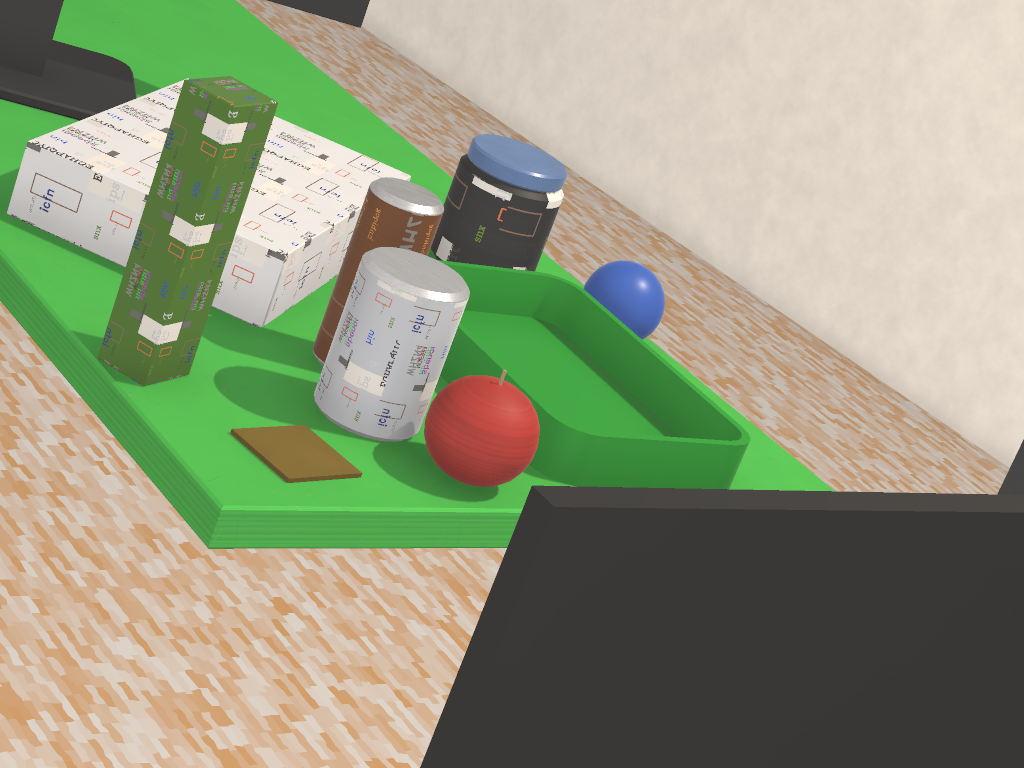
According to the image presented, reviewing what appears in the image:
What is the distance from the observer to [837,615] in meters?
1.30

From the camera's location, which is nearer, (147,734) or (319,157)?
(319,157)

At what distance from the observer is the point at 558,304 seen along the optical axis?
184.5 cm

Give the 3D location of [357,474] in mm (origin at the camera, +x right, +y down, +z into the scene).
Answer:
(-97, 57, 1473)

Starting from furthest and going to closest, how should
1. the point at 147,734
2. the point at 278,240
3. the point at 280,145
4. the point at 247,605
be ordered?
the point at 247,605 > the point at 147,734 > the point at 280,145 > the point at 278,240

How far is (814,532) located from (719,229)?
3.88 metres

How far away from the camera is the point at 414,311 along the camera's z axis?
1498 mm

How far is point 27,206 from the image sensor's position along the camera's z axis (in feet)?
5.45

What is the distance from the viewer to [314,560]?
321.2cm

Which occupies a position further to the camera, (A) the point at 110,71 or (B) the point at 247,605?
(B) the point at 247,605

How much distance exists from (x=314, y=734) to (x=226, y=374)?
132.8cm

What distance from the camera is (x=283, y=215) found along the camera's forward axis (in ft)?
5.55

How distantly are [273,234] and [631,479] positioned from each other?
0.30 m

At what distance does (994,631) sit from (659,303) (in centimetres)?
52.2

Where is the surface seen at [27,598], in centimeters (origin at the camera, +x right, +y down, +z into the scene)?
(-58.9, 26.1, 285.8)

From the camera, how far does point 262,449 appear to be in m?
1.46

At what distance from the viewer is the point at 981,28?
4.62 m
